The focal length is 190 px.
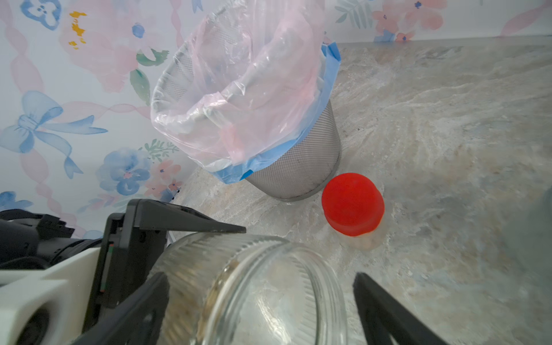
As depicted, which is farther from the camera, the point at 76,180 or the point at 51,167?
the point at 76,180

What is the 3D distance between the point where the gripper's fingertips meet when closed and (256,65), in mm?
164

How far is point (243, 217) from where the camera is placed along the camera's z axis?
1.553 feet

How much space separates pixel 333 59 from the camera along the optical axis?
0.889ft

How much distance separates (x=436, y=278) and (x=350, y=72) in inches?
17.74

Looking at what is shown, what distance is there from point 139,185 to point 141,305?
0.667 meters

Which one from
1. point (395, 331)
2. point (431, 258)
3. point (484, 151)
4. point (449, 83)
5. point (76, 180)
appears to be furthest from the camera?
point (76, 180)

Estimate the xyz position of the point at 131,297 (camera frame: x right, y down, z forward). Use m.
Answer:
(-0.053, 0.046, 0.077)

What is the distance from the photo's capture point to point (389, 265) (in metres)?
0.290

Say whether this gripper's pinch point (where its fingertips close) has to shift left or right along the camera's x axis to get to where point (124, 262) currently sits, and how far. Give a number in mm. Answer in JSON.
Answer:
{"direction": "left", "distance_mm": 96}

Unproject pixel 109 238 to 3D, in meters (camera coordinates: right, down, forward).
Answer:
(-0.112, 0.045, 0.140)

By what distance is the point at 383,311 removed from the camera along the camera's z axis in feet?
0.238

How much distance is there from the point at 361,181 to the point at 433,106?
0.866ft

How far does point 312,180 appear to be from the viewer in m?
0.368

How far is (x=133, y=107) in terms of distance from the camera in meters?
0.547

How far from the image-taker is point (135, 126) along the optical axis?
567 mm

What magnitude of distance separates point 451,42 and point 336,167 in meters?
0.339

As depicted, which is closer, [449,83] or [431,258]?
[431,258]

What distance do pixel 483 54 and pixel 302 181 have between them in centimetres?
40.0

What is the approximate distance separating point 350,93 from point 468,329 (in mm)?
431

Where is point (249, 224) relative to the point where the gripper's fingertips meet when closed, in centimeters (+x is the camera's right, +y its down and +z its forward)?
(-3.4, 6.3, 35.9)

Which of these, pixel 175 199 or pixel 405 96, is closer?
pixel 405 96

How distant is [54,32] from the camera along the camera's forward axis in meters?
0.413

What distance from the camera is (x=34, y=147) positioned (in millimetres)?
456

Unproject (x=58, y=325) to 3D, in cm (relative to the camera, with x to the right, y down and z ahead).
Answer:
(-9.2, 6.5, 8.7)

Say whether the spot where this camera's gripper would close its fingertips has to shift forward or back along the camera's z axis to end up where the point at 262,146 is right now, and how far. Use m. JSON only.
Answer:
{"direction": "forward", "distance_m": 0.141}

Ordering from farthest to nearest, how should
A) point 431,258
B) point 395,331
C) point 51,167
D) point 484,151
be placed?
point 51,167 > point 484,151 > point 431,258 > point 395,331
